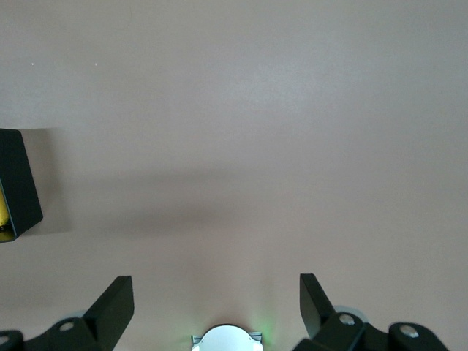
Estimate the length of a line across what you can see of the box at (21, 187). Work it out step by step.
Physical span: about 23.2 cm
Edges: (21, 133), (21, 234)
Span in the image = 234 - 133 = 101 px
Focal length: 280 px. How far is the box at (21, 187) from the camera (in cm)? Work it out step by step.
Depth = focal length * physical span / span in the image = 280 * 23.2 / 101 = 64.3 cm
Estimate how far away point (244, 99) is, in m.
0.65
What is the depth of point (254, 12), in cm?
61.0
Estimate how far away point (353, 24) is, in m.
0.61
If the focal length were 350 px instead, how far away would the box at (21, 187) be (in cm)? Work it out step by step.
Depth = focal length * physical span / span in the image = 350 * 23.2 / 101 = 80.4 cm
